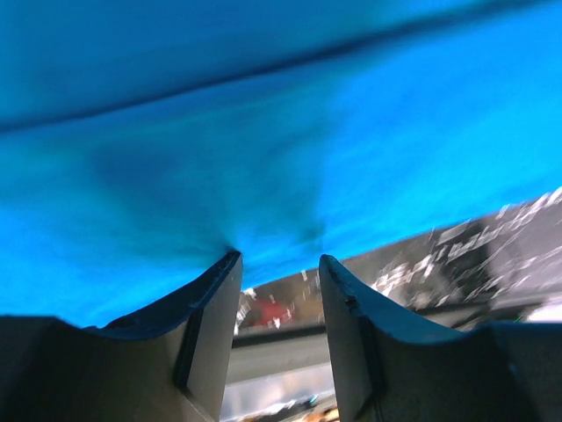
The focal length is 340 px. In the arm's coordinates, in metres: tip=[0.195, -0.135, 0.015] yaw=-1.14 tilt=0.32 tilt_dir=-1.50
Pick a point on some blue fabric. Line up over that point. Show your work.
Blue fabric: pixel (176, 132)
Going straight down, the gripper lands at: (273, 245)
Error right in the image ≈ -0.026 m
Error up in the image ≈ 0.068 m
Image right, in the arm's axes = (cos(yaw), sin(yaw)) = (cos(-1.14), sin(-1.14)) = (0.418, -0.909)
Image up, in the arm's axes = (-sin(yaw), cos(yaw)) = (0.909, 0.418)
Move = error right · image right + error up · image up = -0.026 · (0.418, -0.909) + 0.068 · (0.909, 0.418) = (0.051, 0.052) m
Target = tip + move = (0.195, -0.135) + (0.051, 0.052) = (0.246, -0.083) m
Length of the move = √(0.051² + 0.052²) = 0.073 m
Lined up before moving (within 0.02 m)? 0.073 ≥ 0.02, so no
